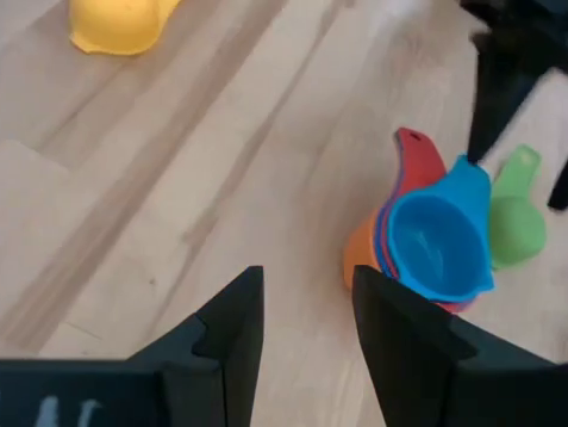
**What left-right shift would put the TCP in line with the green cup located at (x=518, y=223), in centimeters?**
19.0 centimeters right, approximately.

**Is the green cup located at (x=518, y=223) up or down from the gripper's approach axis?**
Go down.

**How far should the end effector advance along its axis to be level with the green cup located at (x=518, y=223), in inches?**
7.5 inches more.

